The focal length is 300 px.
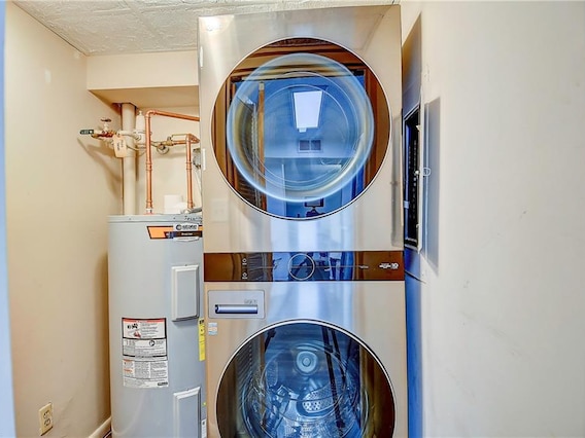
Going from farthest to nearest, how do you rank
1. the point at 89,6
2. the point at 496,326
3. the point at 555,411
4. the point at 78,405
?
the point at 78,405, the point at 89,6, the point at 496,326, the point at 555,411

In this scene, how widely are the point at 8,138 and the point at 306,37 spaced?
3.98ft

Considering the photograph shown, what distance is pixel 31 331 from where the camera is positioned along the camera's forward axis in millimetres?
1278

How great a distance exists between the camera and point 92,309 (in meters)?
1.62

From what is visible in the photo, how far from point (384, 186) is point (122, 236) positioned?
1158 mm

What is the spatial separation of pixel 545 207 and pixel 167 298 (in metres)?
1.34

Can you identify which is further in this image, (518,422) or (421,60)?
(421,60)

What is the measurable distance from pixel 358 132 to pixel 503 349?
679 millimetres

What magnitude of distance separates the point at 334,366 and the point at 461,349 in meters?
0.45

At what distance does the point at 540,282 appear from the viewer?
467 millimetres

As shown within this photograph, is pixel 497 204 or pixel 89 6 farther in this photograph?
pixel 89 6

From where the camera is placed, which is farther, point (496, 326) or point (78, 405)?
point (78, 405)

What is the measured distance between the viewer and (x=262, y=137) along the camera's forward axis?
3.30ft

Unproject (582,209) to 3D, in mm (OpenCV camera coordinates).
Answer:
(383, -13, 403)

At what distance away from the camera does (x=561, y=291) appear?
0.43 m

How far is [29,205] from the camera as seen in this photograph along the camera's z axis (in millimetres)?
1287

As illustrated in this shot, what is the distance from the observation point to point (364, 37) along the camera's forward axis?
945mm

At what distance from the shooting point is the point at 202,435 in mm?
1352

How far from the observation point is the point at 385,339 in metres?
0.94

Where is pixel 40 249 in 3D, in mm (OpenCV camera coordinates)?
(-1108, 134, 1338)

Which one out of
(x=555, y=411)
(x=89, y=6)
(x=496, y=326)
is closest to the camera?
(x=555, y=411)

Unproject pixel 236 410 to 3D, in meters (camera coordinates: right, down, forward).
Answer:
(-0.18, 0.63, 0.99)

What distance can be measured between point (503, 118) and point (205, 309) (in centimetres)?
93
